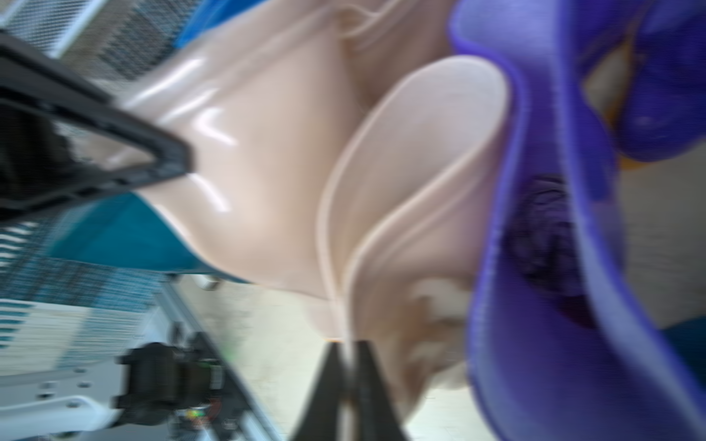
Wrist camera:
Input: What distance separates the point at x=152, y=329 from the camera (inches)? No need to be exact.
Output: 23 inches
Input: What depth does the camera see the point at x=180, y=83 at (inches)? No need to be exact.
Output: 4 inches
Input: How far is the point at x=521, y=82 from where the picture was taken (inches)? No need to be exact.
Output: 3 inches
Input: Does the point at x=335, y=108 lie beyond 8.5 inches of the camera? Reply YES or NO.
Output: NO
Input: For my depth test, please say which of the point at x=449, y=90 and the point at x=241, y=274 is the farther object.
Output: the point at x=241, y=274
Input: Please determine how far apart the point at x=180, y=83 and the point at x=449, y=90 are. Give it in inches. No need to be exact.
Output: 5 inches
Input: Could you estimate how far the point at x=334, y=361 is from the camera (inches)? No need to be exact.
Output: 3 inches
